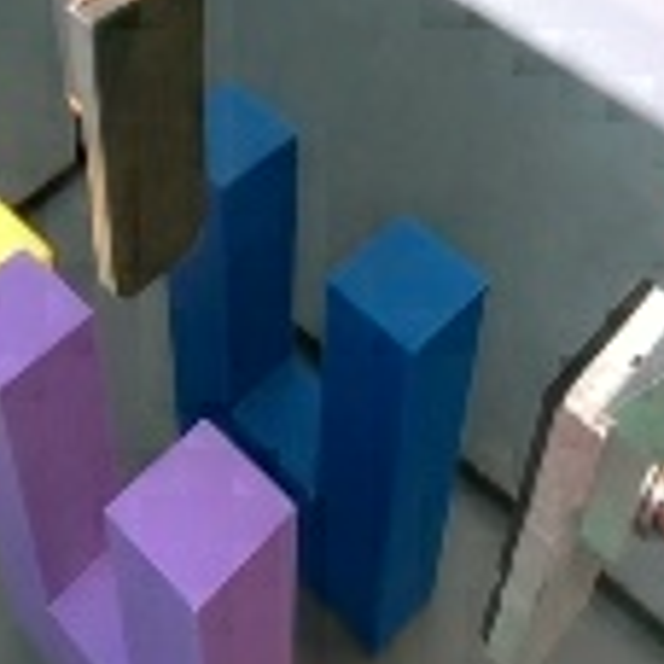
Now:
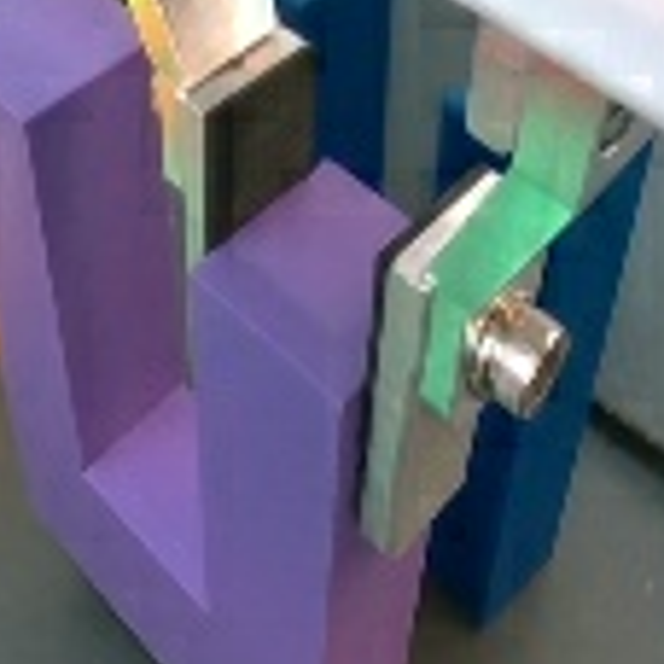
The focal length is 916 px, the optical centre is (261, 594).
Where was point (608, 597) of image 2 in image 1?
[474, 630]
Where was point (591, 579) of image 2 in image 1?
[461, 616]
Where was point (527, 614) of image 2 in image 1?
[410, 646]
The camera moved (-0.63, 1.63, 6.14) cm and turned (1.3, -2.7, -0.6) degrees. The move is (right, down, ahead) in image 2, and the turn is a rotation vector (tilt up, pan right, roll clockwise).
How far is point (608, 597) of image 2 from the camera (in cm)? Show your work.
Same point in image 1: (474, 630)
Lens distortion: small, but non-square pixels can throw off triangulation
Estimated depth ≈ 24.3 cm
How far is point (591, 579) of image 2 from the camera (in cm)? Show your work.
Same point in image 1: (461, 616)
Lens distortion: small
Without the rotation = (461, 616) rotated by (-1.3, 2.7, 0.6) degrees = (507, 640)
Parallax in x = 507 − 591 = -84 px
Pixels from centre = 507 − 261 = 246 px
Depth = (focal length × move right − pixels from centre × move ahead) / parallax = (916 × (-0.63) − 246 × 6.14) / (-84) = (-577.08 − 1510.44) / (-84) = -2087.52 / (-84) = 24.9 cm
